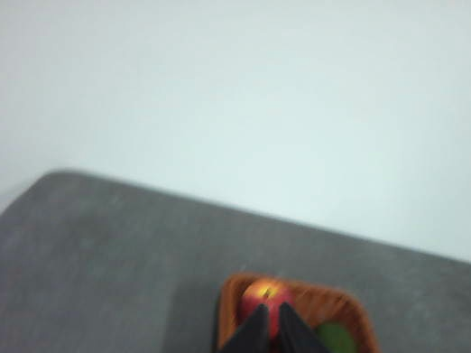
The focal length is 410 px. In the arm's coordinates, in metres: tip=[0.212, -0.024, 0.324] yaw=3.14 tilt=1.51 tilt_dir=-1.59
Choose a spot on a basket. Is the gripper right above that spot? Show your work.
Basket: at (357, 311)
Where the gripper would land: below the picture
Gap right in the picture: about 0.175 m
Gap up in the picture: about 0.344 m
Picture right, in the arm's axes = (cos(yaw), sin(yaw)) = (cos(3.14), sin(3.14)) = (-1.000, 0.002)
Picture up, in the arm's axes = (-sin(yaw), cos(yaw)) = (-0.002, -1.000)
Move = gap right * picture right + gap up * picture up = 0.175 * (-1.000, 0.002) + 0.344 * (-0.002, -1.000) = (-0.176, -0.344) m
Target = tip + move = (0.212, -0.024) + (-0.176, -0.344) = (0.036, -0.368) m
Distance to move = sqrt((-0.176)^2 + (-0.344)^2) = 0.386 m
Lined up (within 0.02 m)? 0.386 >= 0.02, so no
